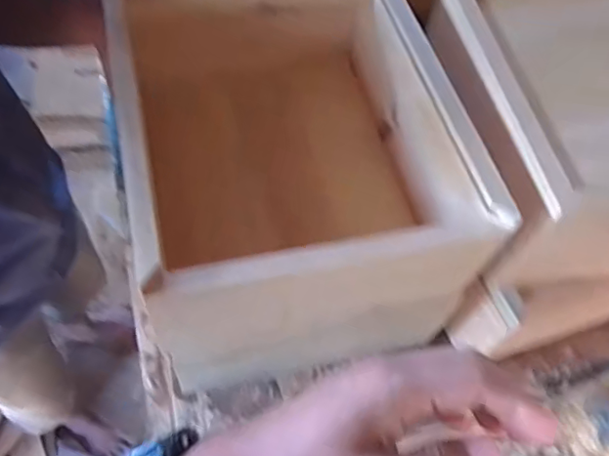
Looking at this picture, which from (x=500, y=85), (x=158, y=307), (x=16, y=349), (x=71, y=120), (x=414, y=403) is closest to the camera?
(x=414, y=403)

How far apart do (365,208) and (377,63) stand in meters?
0.17

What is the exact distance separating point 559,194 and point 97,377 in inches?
49.09

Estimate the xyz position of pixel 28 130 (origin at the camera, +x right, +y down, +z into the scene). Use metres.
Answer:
(-0.309, -0.110, 0.596)

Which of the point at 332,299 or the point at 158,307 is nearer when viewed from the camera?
the point at 158,307

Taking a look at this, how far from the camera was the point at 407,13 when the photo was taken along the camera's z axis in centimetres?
56.7

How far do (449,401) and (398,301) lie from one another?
0.952 feet

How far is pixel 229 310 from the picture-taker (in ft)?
1.60

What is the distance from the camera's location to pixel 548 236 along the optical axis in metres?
0.49

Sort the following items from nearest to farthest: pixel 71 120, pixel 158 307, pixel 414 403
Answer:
1. pixel 414 403
2. pixel 158 307
3. pixel 71 120

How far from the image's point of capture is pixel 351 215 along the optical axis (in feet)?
2.00

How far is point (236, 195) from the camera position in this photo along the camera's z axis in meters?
0.60

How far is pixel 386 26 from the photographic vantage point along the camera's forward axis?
59.5 centimetres

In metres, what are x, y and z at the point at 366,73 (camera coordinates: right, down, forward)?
(0.071, -0.182, 0.662)

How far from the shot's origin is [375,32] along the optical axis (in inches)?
24.59

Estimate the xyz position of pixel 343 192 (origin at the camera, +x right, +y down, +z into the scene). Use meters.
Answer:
(0.043, -0.039, 0.623)

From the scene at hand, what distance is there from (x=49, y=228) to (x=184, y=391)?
0.26 meters

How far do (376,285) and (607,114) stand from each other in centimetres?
25.0

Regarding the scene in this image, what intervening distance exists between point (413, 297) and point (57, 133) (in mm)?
1630

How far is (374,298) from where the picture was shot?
529mm

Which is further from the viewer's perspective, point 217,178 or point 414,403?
point 217,178

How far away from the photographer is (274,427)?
265 millimetres

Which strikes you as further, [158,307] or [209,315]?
[209,315]
